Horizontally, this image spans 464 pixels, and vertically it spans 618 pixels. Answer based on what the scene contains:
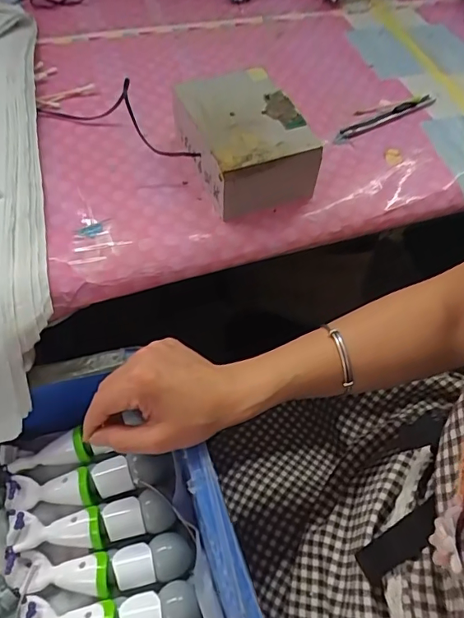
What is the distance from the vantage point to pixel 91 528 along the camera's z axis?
0.394m

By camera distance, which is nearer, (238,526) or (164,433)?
(164,433)

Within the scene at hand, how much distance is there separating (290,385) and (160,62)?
0.419 meters

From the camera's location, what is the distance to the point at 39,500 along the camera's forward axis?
16.32 inches

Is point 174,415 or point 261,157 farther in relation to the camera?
point 261,157

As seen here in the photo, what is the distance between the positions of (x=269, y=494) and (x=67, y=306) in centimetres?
28.1

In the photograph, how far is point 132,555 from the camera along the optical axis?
1.276 ft

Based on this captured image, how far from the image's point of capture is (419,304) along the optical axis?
15.80 inches

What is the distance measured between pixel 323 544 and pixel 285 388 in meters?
0.153

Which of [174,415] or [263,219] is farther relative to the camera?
[263,219]

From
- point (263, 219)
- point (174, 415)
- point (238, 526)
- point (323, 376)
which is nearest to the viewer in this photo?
point (174, 415)

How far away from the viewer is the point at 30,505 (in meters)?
0.412

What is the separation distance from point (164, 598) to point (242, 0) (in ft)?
2.280

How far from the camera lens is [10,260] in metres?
0.380

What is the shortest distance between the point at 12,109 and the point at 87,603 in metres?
0.416

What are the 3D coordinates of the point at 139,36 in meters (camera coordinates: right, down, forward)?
(-0.113, -0.334, 0.593)

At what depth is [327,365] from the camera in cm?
38.9

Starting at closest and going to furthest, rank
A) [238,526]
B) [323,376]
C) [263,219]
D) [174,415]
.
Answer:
[174,415] → [323,376] → [263,219] → [238,526]

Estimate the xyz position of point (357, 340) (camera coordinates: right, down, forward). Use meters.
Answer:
(0.101, 0.026, 0.390)

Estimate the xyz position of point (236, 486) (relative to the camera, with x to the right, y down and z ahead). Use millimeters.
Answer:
(5, 190, 516)

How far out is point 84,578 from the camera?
0.379m

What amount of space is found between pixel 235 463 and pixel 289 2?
61.1 cm

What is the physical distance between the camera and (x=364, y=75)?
556 millimetres
